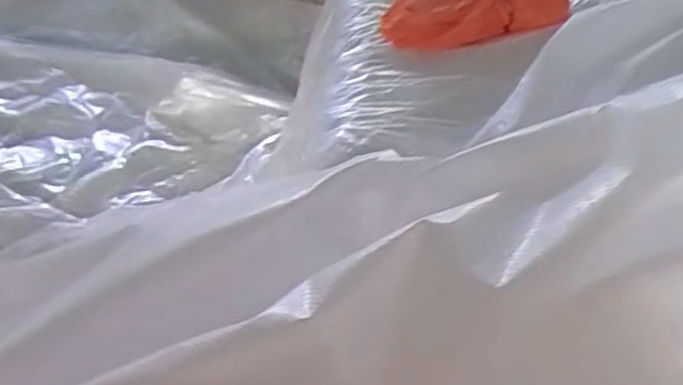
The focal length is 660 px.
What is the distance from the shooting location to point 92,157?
58.81 inches

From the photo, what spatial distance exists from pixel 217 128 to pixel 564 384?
134.6 cm

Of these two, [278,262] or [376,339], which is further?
[278,262]

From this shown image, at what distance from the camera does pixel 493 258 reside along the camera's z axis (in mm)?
279

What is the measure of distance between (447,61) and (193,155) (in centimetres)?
75.2

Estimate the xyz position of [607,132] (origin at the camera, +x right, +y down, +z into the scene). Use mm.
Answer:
(117, -26, 282)

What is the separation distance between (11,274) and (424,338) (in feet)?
0.99

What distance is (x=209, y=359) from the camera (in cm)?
29.7

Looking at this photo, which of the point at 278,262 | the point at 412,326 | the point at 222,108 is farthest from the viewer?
the point at 222,108

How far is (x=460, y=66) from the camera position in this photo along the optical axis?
0.84 meters

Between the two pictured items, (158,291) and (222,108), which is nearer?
(158,291)

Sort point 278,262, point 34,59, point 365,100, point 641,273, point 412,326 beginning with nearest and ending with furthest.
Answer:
point 641,273 → point 412,326 → point 278,262 → point 365,100 → point 34,59

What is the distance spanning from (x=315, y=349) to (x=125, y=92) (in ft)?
4.78

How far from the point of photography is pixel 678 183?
25.6 cm

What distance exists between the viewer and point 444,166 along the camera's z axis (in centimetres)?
33.4

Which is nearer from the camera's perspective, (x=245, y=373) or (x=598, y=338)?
(x=598, y=338)

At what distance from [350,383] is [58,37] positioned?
6.443 feet

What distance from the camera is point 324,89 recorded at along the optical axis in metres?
0.90

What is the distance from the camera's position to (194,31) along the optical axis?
1728 millimetres

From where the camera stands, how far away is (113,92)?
163.9cm

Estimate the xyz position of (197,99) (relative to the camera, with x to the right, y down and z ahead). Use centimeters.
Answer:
(-32.8, -21.2, 155.6)

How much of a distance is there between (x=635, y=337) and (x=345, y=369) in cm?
12.2

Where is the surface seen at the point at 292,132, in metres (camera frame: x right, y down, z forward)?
(-0.088, -0.110, 1.236)
